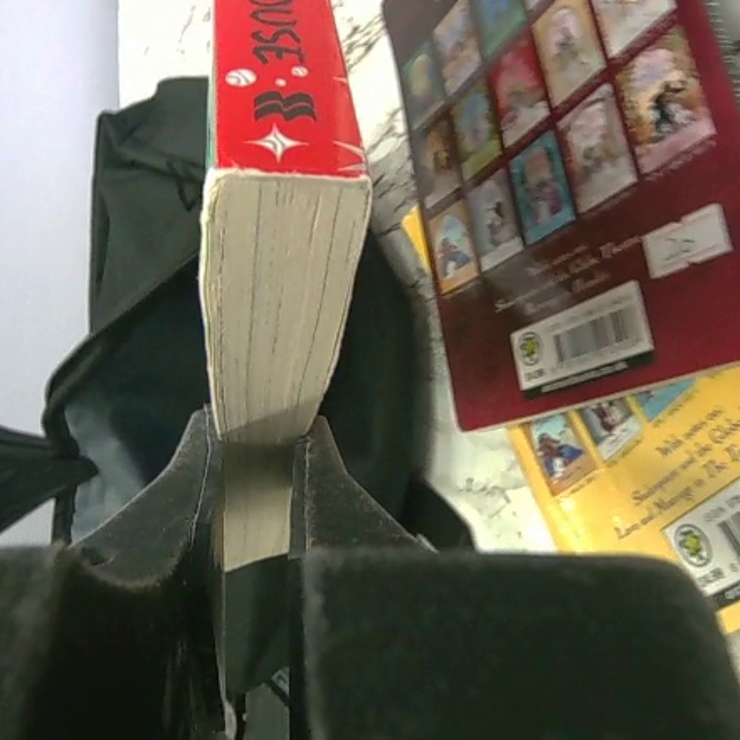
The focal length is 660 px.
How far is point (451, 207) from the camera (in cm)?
25.5
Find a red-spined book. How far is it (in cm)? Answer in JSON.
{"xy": [286, 194], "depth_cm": 7.8}
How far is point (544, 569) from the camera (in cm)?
3.3
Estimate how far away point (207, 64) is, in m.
0.55
